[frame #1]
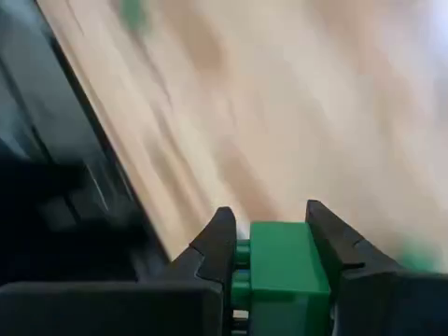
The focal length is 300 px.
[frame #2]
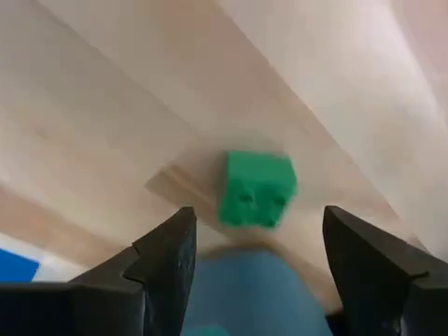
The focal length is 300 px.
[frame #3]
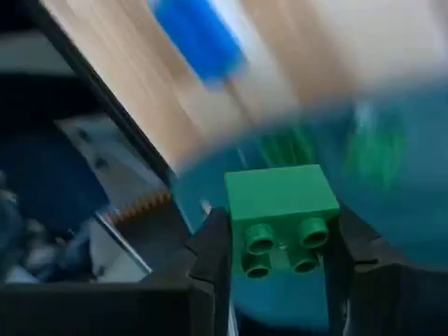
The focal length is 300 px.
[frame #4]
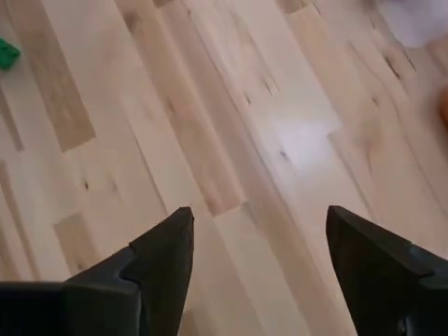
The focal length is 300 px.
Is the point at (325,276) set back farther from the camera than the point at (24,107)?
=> no
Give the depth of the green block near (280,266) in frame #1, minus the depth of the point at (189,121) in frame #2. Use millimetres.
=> -57
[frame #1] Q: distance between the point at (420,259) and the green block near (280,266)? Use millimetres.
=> 246
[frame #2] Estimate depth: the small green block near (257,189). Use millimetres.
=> 130
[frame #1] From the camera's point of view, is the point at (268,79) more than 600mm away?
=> no
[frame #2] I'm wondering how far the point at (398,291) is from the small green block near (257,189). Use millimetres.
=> 74
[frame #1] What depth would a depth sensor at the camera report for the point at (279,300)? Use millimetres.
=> 68
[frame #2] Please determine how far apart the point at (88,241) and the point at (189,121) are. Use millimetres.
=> 107
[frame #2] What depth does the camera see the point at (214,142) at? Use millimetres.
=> 141
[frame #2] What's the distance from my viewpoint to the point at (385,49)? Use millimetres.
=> 116
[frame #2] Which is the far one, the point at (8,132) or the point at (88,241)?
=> point at (88,241)
